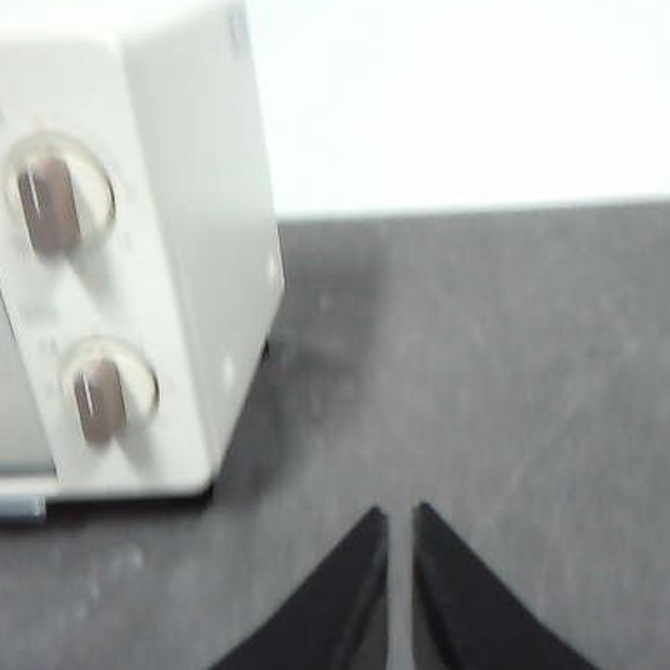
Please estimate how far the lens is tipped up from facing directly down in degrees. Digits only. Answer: 64
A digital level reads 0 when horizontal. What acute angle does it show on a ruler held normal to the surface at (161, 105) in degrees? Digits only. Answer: 1
